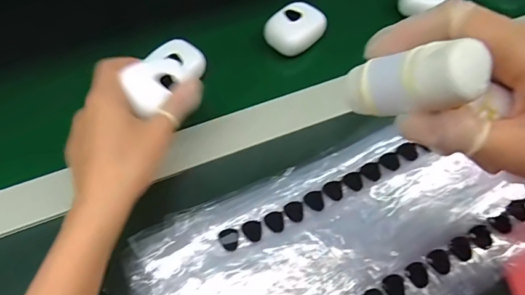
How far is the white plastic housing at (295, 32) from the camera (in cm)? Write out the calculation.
Edge pixels: (271, 47), (317, 8)
Real size ~ 6.0 cm
Size in pixels = sqrt((317 - 271)**2 + (47 - 8)**2) = 60 px
Focal length ~ 390 px
Distance = focal length * real size / size in pixels = 390 * 6.0 / 60 = 39.0 cm
